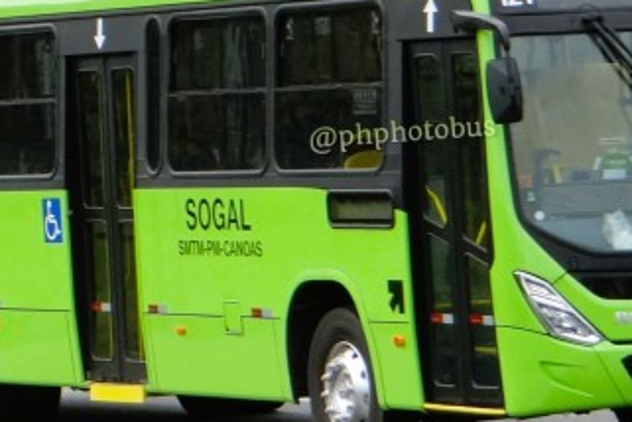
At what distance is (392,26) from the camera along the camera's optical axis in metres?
14.4

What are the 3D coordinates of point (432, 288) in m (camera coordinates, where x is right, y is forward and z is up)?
(0.61, 14.20, -0.41)

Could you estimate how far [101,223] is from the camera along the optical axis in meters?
17.2

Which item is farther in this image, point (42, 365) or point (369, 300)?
point (42, 365)

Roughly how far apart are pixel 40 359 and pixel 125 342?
3.26ft

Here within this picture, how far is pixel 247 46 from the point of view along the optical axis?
51.6 ft

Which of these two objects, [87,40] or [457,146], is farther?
[87,40]

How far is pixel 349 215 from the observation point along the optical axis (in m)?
14.7

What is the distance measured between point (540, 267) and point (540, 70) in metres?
1.04

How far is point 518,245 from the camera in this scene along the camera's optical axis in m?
13.5

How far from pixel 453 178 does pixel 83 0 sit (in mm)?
4178

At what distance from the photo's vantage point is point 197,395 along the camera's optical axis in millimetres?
16187

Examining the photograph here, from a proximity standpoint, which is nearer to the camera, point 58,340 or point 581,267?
point 581,267

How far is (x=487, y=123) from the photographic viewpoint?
13714mm

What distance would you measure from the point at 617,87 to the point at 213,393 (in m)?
3.53

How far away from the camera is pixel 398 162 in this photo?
14.3 metres

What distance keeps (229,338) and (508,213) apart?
284cm

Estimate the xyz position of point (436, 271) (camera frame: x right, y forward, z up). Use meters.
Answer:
(0.63, 14.18, -0.32)

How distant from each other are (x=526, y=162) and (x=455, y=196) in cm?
54

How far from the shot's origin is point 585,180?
44.7 ft

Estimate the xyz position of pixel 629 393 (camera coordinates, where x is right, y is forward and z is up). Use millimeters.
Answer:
(1562, 13451, -908)
